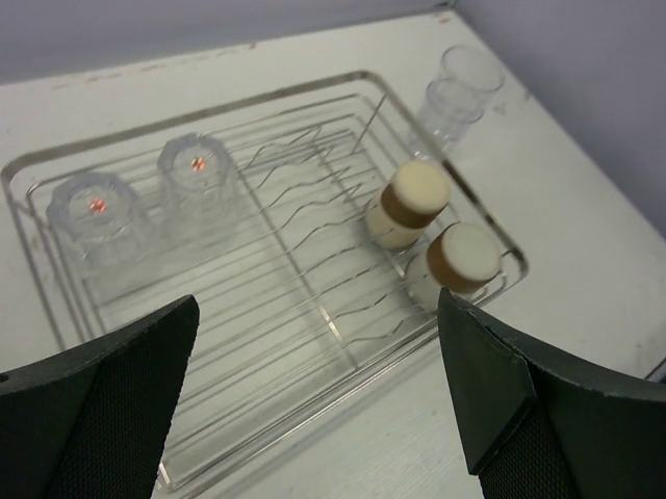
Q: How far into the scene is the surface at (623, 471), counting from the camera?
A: ~59 millimetres.
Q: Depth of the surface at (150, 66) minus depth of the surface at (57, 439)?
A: ~484 millimetres.
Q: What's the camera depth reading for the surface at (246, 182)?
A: ~501 millimetres.
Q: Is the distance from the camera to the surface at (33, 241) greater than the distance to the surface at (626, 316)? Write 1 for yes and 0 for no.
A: 0
